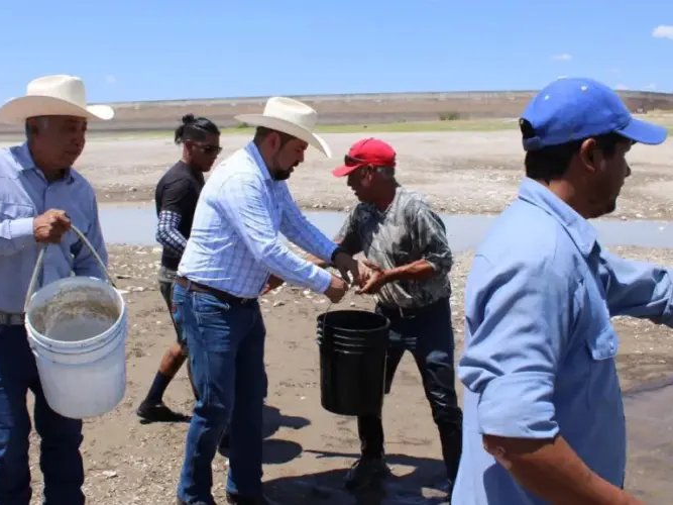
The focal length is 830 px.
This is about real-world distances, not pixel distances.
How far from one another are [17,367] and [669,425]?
4562 mm

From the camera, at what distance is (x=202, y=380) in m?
4.16

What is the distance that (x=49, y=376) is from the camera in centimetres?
335

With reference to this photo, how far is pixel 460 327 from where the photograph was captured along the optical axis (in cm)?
805

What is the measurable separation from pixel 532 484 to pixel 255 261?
254cm

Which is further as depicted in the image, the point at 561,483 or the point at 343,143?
the point at 343,143

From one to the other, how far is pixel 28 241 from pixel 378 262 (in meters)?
2.05

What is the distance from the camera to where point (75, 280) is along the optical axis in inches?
139

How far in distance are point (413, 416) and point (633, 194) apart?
14.0 metres

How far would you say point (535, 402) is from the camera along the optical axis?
1739mm

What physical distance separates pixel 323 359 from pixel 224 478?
3.65 ft

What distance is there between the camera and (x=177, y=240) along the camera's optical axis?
5429 millimetres

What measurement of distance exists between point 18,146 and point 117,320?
89cm

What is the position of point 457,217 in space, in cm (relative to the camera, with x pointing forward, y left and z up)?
(1598, -232, 67)

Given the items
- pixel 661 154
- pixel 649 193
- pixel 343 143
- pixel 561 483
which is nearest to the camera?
pixel 561 483

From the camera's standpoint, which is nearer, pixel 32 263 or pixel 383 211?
pixel 32 263

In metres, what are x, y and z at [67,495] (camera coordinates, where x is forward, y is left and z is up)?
(3.85, 1.25, -1.12)

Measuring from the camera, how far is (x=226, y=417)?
423 centimetres

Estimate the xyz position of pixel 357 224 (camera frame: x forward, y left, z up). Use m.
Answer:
(4.98, -0.13, 0.17)

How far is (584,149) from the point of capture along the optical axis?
6.53 feet

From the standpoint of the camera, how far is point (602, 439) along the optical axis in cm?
202

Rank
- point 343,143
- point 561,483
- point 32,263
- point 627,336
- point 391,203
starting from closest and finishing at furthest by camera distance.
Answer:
point 561,483 < point 32,263 < point 391,203 < point 627,336 < point 343,143
